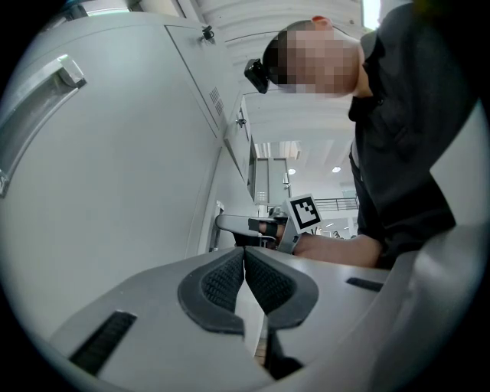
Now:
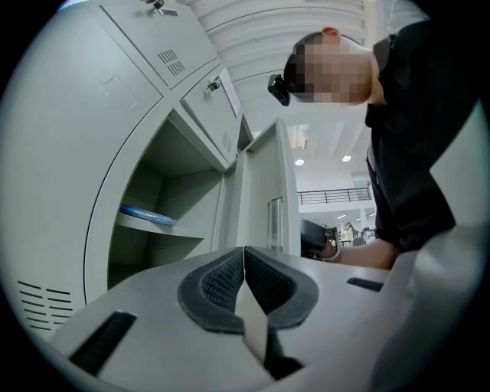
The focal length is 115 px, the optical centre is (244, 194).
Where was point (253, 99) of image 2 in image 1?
[255, 112]
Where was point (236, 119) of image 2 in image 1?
[248, 141]
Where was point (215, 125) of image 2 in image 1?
[239, 154]
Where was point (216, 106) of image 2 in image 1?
[240, 136]
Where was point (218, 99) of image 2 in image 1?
[240, 129]
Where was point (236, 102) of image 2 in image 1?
[248, 126]
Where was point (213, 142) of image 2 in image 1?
[238, 168]
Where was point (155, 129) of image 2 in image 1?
[215, 166]
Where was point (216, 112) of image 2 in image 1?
[239, 142]
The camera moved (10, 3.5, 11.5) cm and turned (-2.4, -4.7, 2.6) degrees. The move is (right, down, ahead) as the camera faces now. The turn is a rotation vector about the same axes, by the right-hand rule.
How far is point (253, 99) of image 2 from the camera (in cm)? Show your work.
Match in image 1: (255, 112)
Lens distortion: too large to triangulate
Depth ~ 140.9 cm
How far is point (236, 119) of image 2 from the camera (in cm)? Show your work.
Match in image 1: (248, 141)
Lens distortion: too large to triangulate
Depth ~ 50.2 cm
